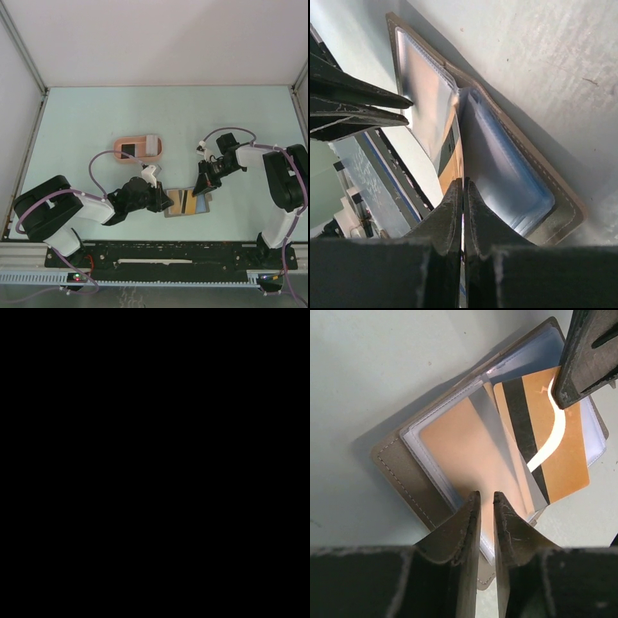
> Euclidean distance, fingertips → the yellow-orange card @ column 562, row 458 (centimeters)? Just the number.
6.4
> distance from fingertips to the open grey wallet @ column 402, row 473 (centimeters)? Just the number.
4.5
